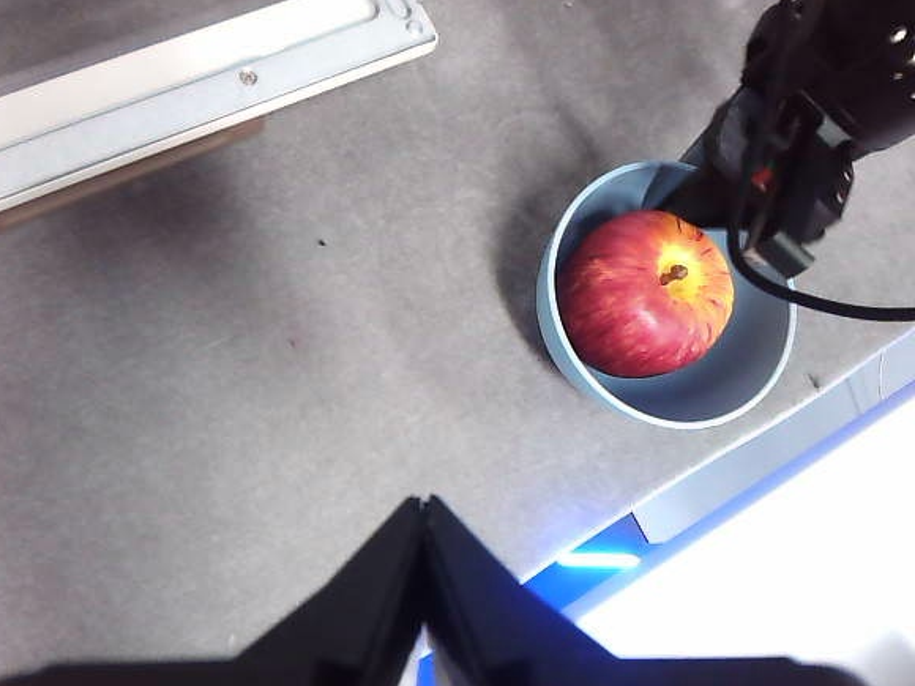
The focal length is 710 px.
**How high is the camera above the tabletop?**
13 in

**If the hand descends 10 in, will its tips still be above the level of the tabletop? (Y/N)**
N

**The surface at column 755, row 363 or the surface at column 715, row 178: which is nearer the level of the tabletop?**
The surface at column 755, row 363

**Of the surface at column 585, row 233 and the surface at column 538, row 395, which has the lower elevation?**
The surface at column 538, row 395

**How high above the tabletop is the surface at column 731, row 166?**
4 in

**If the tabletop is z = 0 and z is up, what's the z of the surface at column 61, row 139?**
2 in

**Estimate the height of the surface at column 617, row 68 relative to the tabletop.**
0 in

